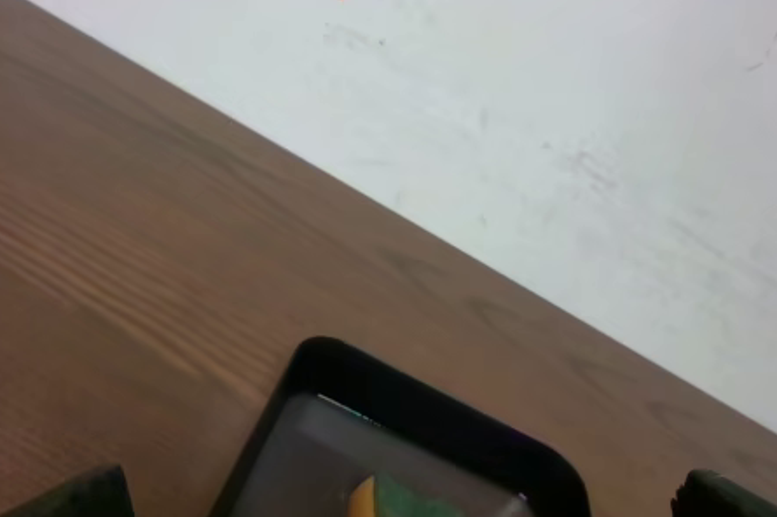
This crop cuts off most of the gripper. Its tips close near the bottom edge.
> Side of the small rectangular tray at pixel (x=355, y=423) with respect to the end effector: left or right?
Left.
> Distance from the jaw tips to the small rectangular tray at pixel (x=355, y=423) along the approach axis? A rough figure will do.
0.20 meters.
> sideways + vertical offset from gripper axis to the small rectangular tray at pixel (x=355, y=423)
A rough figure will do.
0.03 meters to the left, then 0.15 meters down.
